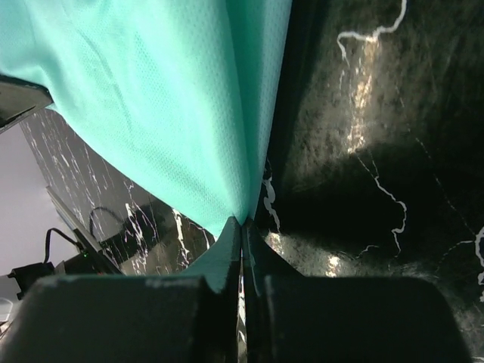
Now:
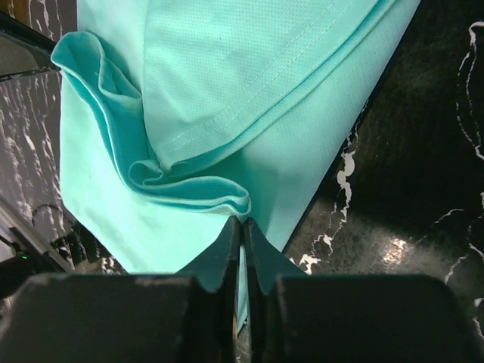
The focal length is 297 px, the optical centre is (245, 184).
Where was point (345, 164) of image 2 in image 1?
[267, 191]
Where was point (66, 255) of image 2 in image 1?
[110, 254]
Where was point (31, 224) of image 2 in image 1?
[86, 227]
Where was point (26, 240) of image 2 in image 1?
[86, 240]
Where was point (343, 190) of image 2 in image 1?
[272, 216]
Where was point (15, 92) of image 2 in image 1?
[45, 118]
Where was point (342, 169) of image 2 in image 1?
[266, 196]
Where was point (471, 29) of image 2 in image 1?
[339, 41]
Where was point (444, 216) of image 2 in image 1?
[363, 252]
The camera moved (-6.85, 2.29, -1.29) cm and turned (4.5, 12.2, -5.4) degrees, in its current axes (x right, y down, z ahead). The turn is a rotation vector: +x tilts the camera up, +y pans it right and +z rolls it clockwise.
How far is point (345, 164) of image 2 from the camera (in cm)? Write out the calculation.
In image 1: (267, 191)
Lens distortion: small
With the camera's turn undone = (267, 191) rotated by (-4.5, -12.2, 5.4) degrees = (202, 214)
Shift in x = 202 - 345 = -143 px
Pixels from centre = 202 - 245 = -43 px
Depth = (focal length × move right - pixels from centre × move ahead) / shift = (297 × (-6.85) - (-43) × (-1.29)) / (-143) = (-2034.45 - 55.47) / (-143) = -2089.92 / (-143) = 14.6 cm
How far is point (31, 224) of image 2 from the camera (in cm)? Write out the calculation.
In image 1: (86, 227)
Lens distortion: small
With the camera's turn undone = (86, 227) rotated by (-4.5, -12.2, 5.4) degrees = (-16, 239)
Shift in x = -16 - 31 = -47 px
Pixels from centre = -16 - 245 = -261 px
Depth = (focal length × move right - pixels from centre × move ahead) / shift = (297 × (-6.85) - (-261) × (-1.29)) / (-47) = (-2034.45 - 336.69) / (-47) = -2371.14 / (-47) = 50.4 cm
